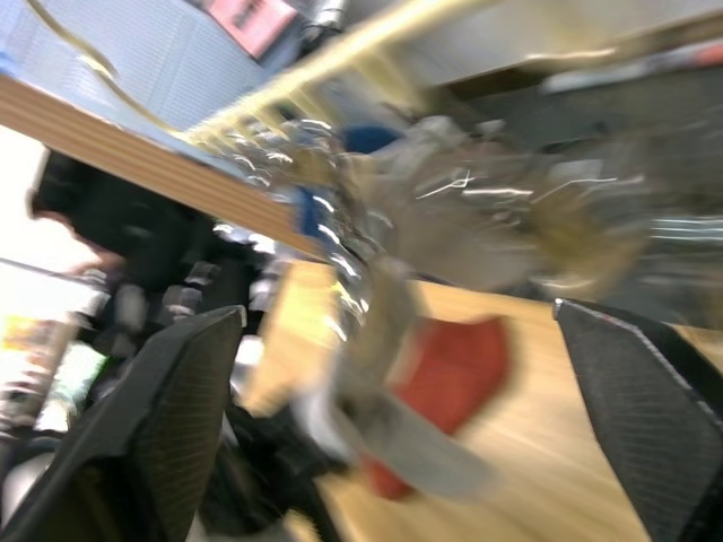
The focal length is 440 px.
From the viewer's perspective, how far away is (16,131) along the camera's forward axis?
0.42 m

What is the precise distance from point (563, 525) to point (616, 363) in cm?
24.8

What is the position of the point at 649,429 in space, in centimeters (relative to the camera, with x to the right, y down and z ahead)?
(4.6, 2.6, 7.0)

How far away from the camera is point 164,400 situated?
0.07 metres

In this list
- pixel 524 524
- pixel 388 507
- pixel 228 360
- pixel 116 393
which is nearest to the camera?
pixel 116 393

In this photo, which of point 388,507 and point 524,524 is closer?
point 524,524

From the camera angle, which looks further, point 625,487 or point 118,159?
point 118,159

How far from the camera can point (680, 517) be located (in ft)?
0.21

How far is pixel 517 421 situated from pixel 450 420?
59mm

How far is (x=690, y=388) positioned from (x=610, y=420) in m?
0.02

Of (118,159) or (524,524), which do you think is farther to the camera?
(118,159)

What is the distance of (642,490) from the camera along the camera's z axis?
0.07 meters

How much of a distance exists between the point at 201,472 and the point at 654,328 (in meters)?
0.08

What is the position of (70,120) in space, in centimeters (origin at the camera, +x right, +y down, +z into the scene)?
(-29.3, -14.9, 43.6)

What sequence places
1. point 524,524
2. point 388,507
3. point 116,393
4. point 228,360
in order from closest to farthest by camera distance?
point 116,393
point 228,360
point 524,524
point 388,507

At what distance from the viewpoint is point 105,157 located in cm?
45.9

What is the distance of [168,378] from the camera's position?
6.8cm

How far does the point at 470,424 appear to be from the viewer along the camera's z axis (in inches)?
13.45

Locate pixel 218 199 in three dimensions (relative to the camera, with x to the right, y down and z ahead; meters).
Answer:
(-0.171, -0.083, 0.522)

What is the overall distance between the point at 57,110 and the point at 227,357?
0.47 metres

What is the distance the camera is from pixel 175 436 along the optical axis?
6.8 cm

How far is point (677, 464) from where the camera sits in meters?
0.06
